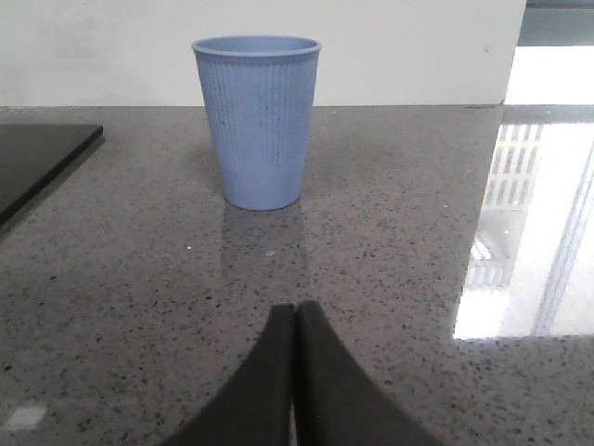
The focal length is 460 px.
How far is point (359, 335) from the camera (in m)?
0.21
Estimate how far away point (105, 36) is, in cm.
52.4
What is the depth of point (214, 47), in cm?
31.5
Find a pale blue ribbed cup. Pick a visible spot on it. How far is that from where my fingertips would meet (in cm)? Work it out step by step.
Where the fingertips would meet: pixel (305, 337), depth ≈ 11.7 cm
Pale blue ribbed cup: pixel (255, 121), depth ≈ 28.1 cm
Ahead = object depth - fingertip depth = 28.1 - 11.7 = 16.4 cm
Right of the fingertips ≈ -2.7 cm
Down from the fingertips ≈ -8.8 cm
Straight-line distance = √(ahead² + right² + down²) = √(16.4² + (-2.7)² + (-8.8)²) = 18.8 cm
